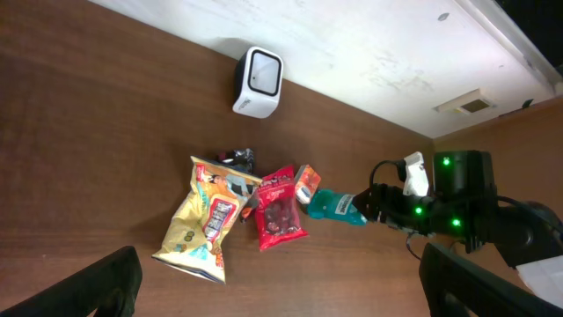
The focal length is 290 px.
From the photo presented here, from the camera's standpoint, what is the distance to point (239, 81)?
0.593 meters

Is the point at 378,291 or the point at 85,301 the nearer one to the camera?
the point at 85,301

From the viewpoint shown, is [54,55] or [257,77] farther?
[257,77]

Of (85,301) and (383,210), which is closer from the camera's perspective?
(85,301)

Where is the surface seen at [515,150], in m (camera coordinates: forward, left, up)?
(0.890, -0.734, 0.029)

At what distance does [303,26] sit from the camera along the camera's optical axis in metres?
0.578

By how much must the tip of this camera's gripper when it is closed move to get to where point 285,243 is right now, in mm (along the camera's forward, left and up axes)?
(490, -6, -139)

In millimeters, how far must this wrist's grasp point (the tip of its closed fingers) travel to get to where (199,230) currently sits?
383

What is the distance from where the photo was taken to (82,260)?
15.32 inches

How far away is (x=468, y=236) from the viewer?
0.379 metres

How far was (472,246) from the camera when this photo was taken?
37.3 cm

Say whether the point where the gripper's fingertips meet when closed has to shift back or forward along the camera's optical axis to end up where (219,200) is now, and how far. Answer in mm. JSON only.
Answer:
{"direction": "forward", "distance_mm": 374}

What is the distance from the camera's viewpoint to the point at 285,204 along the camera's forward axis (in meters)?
0.574

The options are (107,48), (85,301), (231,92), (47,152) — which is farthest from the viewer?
(231,92)

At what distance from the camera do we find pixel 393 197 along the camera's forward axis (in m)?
0.477

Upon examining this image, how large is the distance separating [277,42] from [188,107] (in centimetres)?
23.9

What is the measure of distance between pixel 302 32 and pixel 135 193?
0.443 metres

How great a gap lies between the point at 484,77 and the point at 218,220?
2.510 feet

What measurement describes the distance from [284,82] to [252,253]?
1.379ft

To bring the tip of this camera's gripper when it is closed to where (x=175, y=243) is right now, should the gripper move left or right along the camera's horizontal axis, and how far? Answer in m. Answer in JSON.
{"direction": "left", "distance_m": 0.156}

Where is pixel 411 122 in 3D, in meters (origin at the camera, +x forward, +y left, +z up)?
(0.987, -0.445, 0.126)

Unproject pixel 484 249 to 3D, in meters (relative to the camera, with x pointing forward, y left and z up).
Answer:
(0.926, -0.659, -0.296)

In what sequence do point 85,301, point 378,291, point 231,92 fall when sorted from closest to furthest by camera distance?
point 85,301 < point 231,92 < point 378,291

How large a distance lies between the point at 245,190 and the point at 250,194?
0.012 meters

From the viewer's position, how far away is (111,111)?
0.469m

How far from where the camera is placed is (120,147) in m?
0.461

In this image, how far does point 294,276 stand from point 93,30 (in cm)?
58.5
